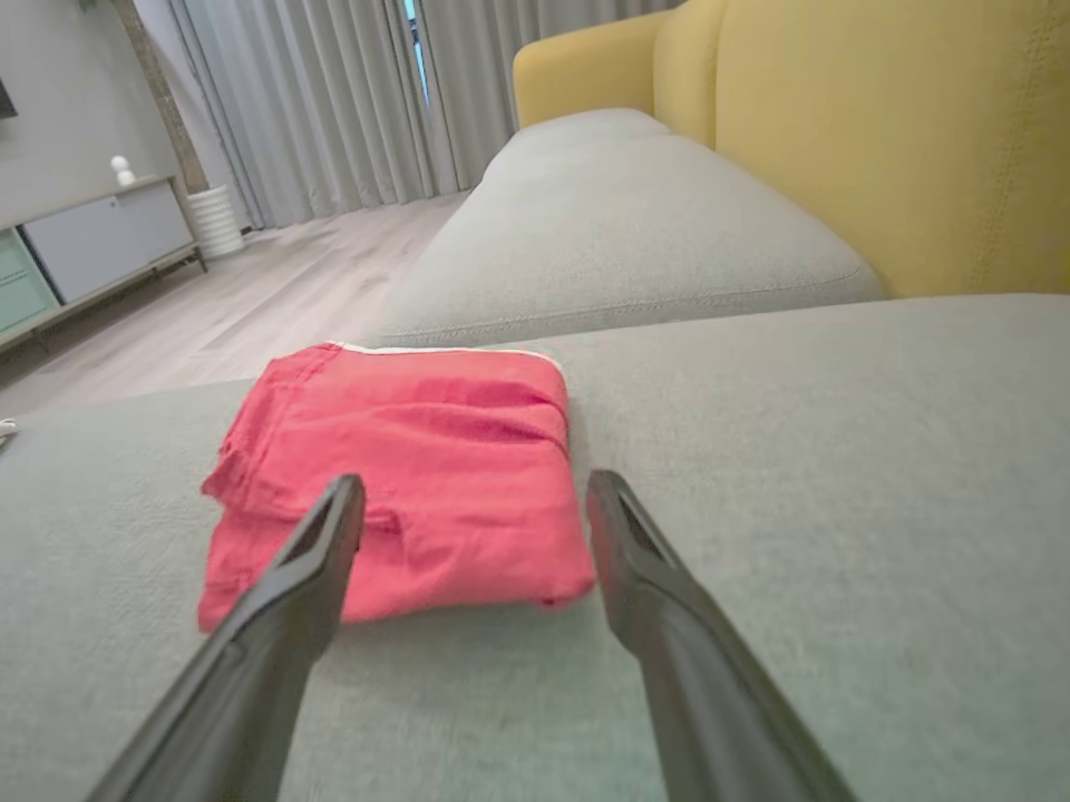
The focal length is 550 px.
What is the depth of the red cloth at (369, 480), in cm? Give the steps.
Real size: about 15.5 cm
Endpoints: (202, 491), (568, 467)
Size in the image = sqrt((568 - 202)^2 + (491 - 467)^2) = 367 px
Depth = focal length * real size / size in the image = 550 * 15.5 / 367 = 23.2 cm
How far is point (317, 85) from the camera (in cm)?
329.5
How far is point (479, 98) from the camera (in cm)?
320.8
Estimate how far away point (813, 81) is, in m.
0.72
